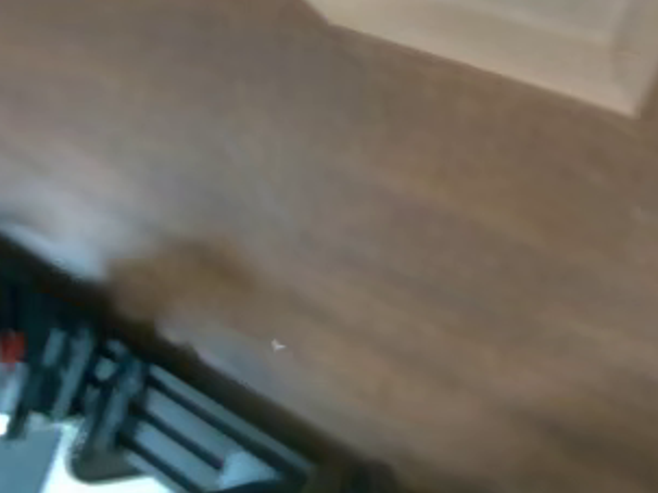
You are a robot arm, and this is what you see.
Input: How far off is pixel (157,261) from whoever took this picture, in cm? Digits only.
Output: 47.0
Input: How far off is pixel (315,365) from whoever took this picture, in cm? Digits only.
Output: 40.2
Input: How far off is pixel (585,292) from whoever took this picture, in cm? Digits only.
Output: 33.7
Input: How far off is pixel (550,431) from whoever took this picture, in cm? Digits only.
Output: 33.5
Input: How far off is pixel (409,298) from whoever took this picture, in cm? Digits only.
Output: 38.1
Input: How far off is pixel (598,120) from whoever took this picture, in cm? Digits only.
Output: 34.6
Input: What's the camera depth reading for pixel (402,400), in cm? Digits only.
Output: 37.4
Input: Tell me how far it is between pixel (585,292) and pixel (598,120). Give it in cm. Digits only.
Output: 8.6
